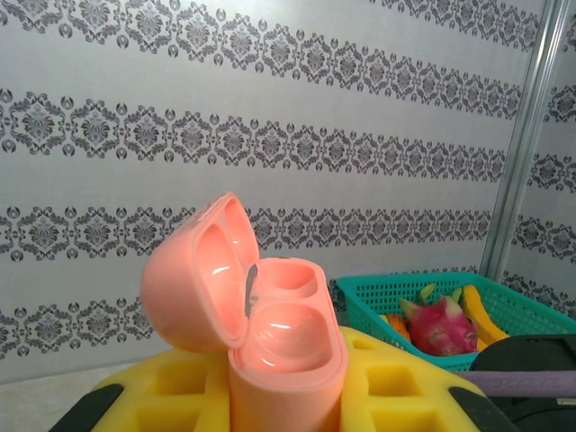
Prompt: How far from the upright pink charging case near x=274, y=316 is the point at x=86, y=220?
Response: ~0.461 metres

Prompt: How far away does the upright pink charging case near x=274, y=316 sit from the point where this was shot?
Response: ~0.077 metres

Prompt: How far into the scene is the point at x=192, y=60, counting from the camera?
Response: ~0.467 metres

Prompt: So how far away from us is the point at x=86, y=220 in this picture?
Response: ~0.461 metres

Prompt: The point at x=52, y=241 — depth?
Response: ~0.450 metres

Prompt: Determine the distance from the point at x=192, y=60 to the point at x=492, y=96.
Response: ~0.604 metres

